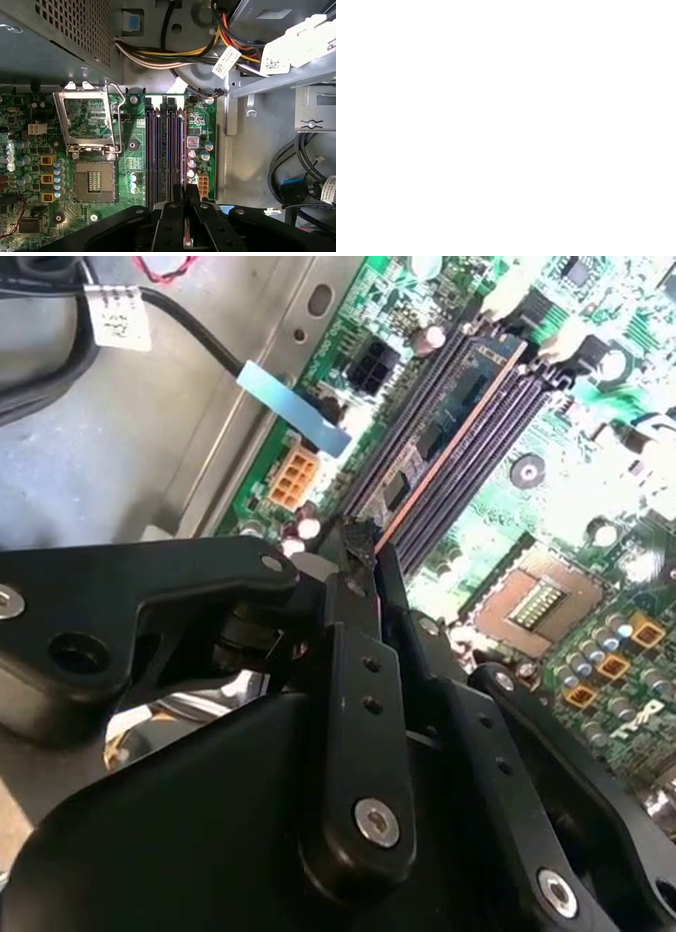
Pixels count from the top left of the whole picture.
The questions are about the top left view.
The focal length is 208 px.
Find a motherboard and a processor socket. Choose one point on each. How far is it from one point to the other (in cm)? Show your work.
Motherboard: at (131, 142), depth ≈ 20.1 cm
Processor socket: at (95, 181), depth ≈ 20.3 cm
Gap across the image ≈ 5.3 cm
Depth gap = 20.3 - 20.1 = 0.2 cm
Distance = √(gap across the image² + depth gap²) = √(5.3² + 0.2²) = 5.3 cm
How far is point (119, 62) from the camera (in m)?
0.196
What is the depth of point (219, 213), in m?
0.108
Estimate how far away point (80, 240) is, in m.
0.079
